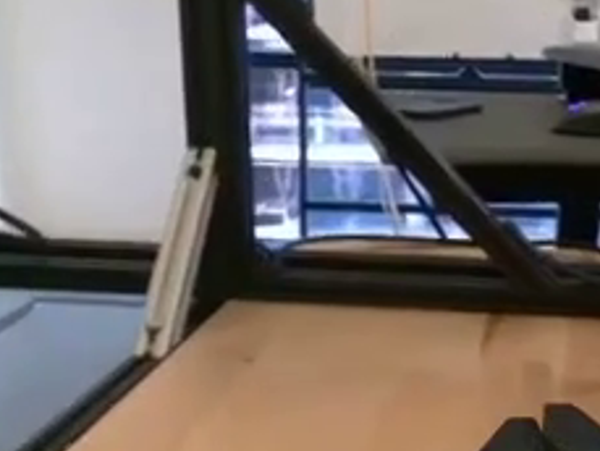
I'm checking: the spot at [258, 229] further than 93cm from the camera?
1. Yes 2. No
2

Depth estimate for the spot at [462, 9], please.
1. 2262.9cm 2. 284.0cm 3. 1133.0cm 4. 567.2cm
2

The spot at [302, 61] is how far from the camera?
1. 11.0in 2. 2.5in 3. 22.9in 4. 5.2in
3

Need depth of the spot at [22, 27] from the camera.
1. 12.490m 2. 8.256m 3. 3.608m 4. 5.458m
3

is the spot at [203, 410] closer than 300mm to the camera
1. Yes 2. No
2

